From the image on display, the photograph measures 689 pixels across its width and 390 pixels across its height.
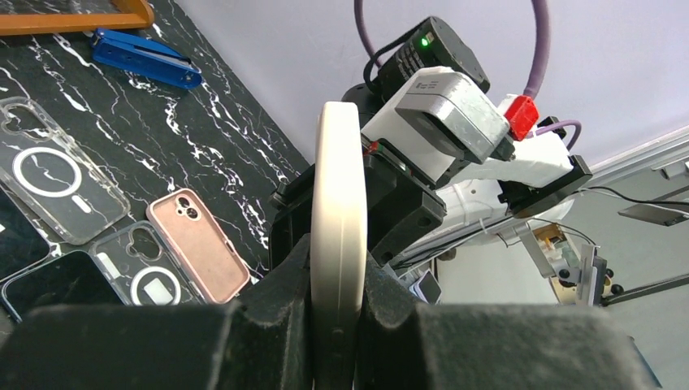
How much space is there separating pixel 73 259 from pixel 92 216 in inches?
2.12

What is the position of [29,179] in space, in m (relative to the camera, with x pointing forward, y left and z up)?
(0.329, 0.293, 0.018)

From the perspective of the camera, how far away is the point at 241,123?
2.134ft

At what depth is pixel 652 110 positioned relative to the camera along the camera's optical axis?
0.646m

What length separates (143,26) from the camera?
1.700ft

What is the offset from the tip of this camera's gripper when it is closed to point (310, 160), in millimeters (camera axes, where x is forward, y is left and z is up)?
(644, 59, 103)

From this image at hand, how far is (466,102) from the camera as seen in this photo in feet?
0.518

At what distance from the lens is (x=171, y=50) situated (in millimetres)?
539

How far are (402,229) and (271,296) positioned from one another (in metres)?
0.138

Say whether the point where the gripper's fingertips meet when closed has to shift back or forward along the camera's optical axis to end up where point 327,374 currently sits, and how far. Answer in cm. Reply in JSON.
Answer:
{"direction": "back", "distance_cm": 6.0}

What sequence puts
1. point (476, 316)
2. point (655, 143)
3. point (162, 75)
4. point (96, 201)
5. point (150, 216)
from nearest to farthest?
point (476, 316) → point (96, 201) → point (150, 216) → point (162, 75) → point (655, 143)

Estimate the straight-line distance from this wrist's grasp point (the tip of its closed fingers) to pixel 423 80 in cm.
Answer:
9.4

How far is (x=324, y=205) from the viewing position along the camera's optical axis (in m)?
0.078

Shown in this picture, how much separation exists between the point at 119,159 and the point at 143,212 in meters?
0.070

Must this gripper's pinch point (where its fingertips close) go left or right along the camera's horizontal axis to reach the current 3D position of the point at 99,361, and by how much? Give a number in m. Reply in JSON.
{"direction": "left", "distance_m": 0.019}

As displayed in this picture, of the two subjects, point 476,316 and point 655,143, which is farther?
point 655,143

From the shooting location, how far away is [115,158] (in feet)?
1.349

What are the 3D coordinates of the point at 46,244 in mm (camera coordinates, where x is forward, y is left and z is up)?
(311, 262, -42)

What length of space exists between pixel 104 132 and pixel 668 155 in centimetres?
94.6

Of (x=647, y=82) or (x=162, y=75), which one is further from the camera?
(x=647, y=82)

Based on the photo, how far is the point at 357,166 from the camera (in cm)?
8.7

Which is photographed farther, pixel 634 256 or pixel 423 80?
pixel 634 256

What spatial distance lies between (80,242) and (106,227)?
0.098 ft

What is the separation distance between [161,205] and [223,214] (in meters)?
0.097

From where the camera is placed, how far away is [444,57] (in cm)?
22.2

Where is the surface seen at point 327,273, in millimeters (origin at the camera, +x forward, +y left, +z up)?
(77, 2, -16)

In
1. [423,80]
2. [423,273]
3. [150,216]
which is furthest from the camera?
[423,273]
